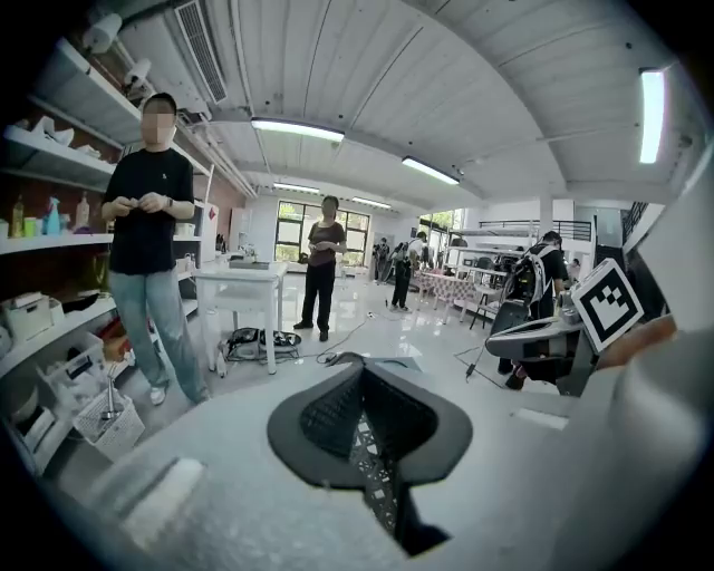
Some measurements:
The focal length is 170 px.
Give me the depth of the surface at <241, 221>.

12.7 feet

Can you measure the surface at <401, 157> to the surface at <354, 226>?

9.6 feet

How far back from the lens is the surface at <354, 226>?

17.0 feet

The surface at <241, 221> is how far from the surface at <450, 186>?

17.6 feet

